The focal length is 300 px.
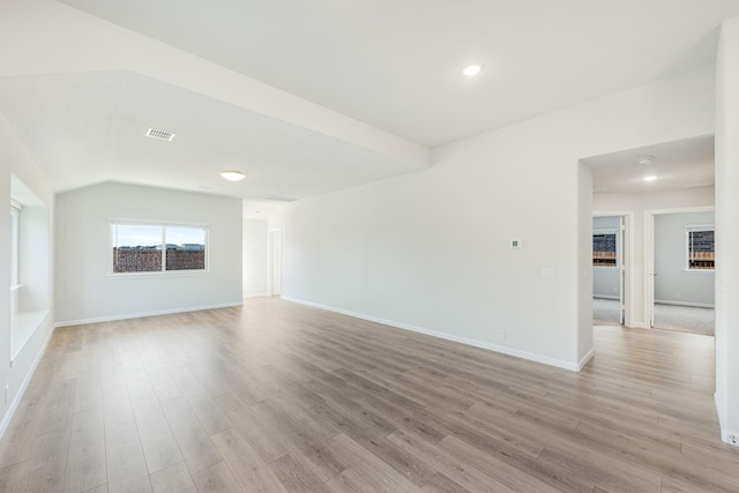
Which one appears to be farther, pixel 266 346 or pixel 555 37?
pixel 266 346

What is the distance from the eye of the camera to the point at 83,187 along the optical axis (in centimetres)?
568

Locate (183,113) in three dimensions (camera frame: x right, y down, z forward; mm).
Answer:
(-1770, -1260, 2881)

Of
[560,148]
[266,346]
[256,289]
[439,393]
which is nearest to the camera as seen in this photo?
[439,393]

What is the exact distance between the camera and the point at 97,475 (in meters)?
1.87

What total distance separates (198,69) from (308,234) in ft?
17.2

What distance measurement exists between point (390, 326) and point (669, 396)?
3.63m

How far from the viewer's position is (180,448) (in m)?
2.12

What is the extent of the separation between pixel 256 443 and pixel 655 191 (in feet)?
23.8

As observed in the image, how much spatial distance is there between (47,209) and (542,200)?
7082mm

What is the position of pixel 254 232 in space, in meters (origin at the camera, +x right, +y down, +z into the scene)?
(-3.70, -0.45, 9.77)

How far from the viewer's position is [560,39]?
2.37m

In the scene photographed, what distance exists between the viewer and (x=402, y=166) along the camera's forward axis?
489 centimetres

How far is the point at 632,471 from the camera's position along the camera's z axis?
191cm

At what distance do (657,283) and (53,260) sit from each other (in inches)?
545

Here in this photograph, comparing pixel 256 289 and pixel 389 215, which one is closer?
pixel 389 215

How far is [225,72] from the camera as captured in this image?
273 centimetres

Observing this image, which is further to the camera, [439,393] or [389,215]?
[389,215]

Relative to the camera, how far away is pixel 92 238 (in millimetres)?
5805

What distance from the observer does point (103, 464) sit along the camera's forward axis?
6.45 ft

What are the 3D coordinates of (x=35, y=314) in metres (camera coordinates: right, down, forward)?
(-4.81, 0.98, 4.36)

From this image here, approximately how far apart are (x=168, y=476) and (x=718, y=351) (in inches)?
166

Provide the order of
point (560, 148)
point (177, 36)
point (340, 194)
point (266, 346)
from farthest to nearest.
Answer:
point (340, 194), point (266, 346), point (560, 148), point (177, 36)
